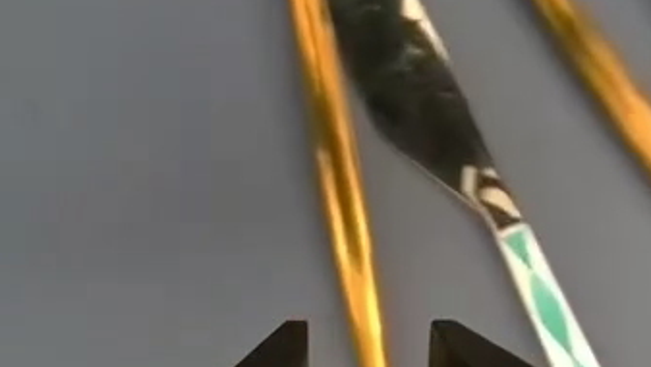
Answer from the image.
Operator: Where along the depth axis is the green-patterned handle seen at (551, 304), counting from the camera? Give it in cm. Leave out the unit.
Robot: 15.1
Operator: Where along the depth axis is the spot at (503, 62), counting from the camera? Give it in cm. Leave out the unit.
Robot: 13.7
Operator: Where along the depth axis is the gold-orange utensil seen at (333, 172), counting from the camera? Give it in cm. Leave out the unit.
Robot: 13.4
Operator: Where along the depth axis is the spot at (120, 319), counting from the camera? Give it in cm. Leave out the unit.
Robot: 13.7
Operator: Where along the depth axis is the spot at (367, 197), counting from the camera? Give it in cm. Leave out the unit.
Robot: 13.9
Operator: Where along the depth axis is the spot at (284, 134), counting from the camera? Give it in cm. Leave out the unit.
Robot: 13.2
Operator: The spot at (553, 134) — depth? Give it in cm. Leave out the unit.
Robot: 14.3
